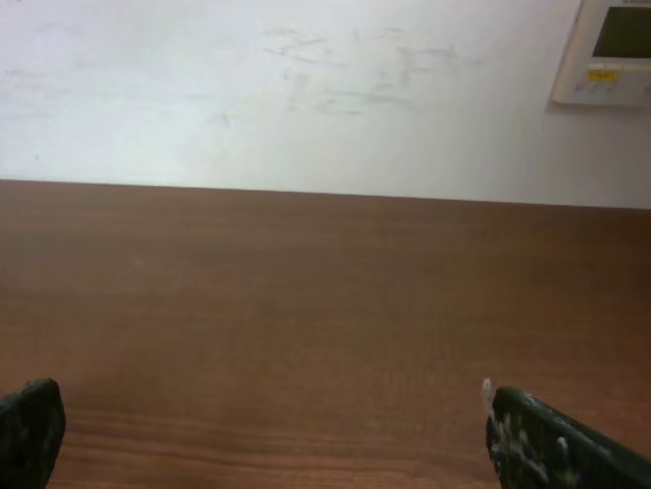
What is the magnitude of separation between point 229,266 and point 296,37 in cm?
29.1

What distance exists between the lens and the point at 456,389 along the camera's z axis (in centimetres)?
33.4

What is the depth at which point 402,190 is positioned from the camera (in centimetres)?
64.0

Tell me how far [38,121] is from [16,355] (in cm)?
38.1

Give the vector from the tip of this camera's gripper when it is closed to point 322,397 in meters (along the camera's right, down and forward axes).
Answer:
(0.007, 0.073, 0.218)

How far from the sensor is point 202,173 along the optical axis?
0.61 m

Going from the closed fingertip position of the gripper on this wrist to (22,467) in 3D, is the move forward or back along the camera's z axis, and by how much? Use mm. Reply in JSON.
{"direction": "back", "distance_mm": 20}

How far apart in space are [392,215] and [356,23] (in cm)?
23.7

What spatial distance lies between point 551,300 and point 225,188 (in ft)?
1.38

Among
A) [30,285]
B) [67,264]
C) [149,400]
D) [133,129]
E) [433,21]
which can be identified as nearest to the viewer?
[149,400]

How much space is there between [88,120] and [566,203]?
677 millimetres

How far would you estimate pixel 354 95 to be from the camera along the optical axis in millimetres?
568

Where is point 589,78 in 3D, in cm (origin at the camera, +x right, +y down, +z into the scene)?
(31.8, -20.2, 56.7)

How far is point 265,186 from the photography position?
62.4 centimetres

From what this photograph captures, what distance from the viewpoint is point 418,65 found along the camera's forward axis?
1.821 ft

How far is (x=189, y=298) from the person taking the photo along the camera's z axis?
39.4 cm

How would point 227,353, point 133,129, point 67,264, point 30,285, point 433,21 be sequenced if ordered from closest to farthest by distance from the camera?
1. point 227,353
2. point 30,285
3. point 67,264
4. point 433,21
5. point 133,129

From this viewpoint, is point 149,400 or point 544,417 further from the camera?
point 149,400

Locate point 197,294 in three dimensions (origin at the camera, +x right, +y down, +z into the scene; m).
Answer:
(-0.120, 0.046, 0.401)

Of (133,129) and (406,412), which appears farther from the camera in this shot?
(133,129)

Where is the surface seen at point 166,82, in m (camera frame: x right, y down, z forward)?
(-0.204, -0.207, 0.542)

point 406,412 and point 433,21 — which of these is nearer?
point 406,412

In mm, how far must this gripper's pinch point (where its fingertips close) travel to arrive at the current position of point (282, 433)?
208

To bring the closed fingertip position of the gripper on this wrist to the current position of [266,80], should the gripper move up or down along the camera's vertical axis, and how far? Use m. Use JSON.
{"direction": "up", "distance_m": 0.241}

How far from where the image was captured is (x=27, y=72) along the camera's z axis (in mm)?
522

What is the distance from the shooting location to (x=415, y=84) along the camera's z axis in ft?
1.86

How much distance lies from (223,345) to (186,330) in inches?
1.41
